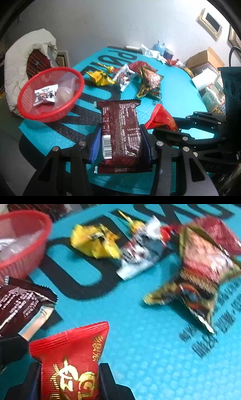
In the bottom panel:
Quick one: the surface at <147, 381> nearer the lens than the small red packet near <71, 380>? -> No.
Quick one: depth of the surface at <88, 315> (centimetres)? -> Approximately 21.8 centimetres.
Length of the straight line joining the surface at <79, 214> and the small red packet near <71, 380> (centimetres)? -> They're about 37.2 centimetres apart.
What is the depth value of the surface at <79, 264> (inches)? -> 11.0 inches or so.
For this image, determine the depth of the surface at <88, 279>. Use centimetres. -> 25.6 centimetres from the camera.
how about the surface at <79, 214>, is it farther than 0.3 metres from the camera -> Yes.
